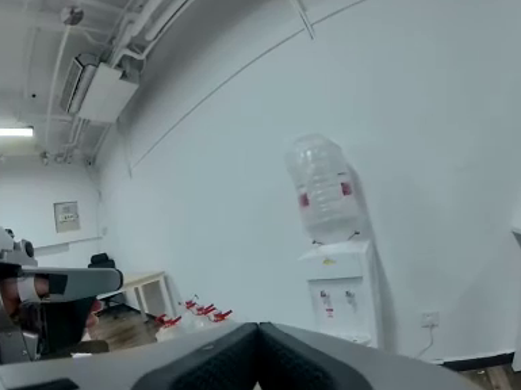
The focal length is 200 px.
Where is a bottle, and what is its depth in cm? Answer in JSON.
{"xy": [318, 168], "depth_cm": 84.3}
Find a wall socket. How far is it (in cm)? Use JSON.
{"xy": [432, 317], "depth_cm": 80.6}
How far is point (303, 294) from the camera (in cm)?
122.2
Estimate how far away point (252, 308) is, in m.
1.475
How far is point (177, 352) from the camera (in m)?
0.070
